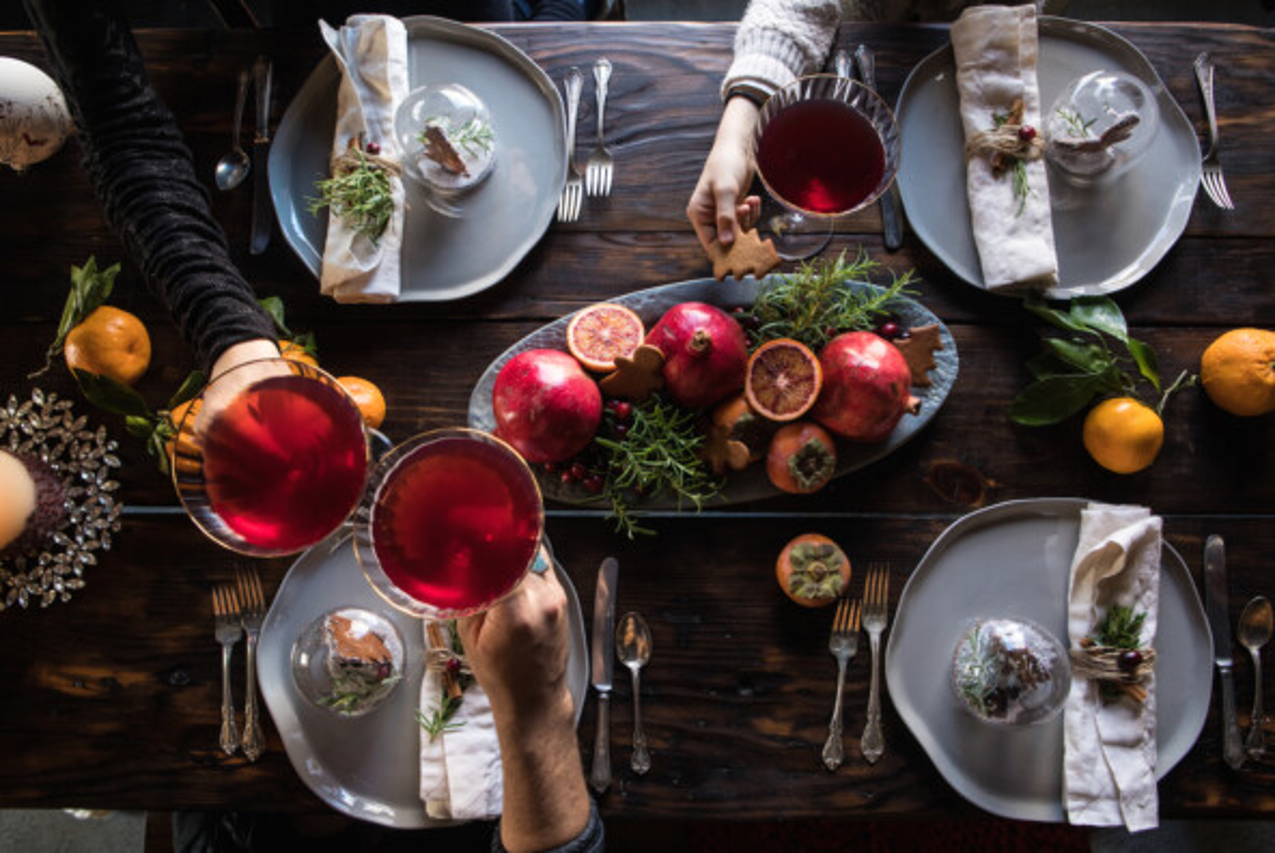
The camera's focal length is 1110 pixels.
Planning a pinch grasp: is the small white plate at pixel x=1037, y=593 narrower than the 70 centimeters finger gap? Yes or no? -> yes
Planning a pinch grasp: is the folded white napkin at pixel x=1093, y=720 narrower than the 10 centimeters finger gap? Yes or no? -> yes
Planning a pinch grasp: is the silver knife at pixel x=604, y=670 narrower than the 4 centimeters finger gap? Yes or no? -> yes
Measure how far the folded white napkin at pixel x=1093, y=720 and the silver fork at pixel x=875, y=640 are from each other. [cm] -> 19.5 centimeters
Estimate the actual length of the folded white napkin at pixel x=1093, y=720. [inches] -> 10.7 inches
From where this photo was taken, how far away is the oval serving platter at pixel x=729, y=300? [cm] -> 102.9 centimeters
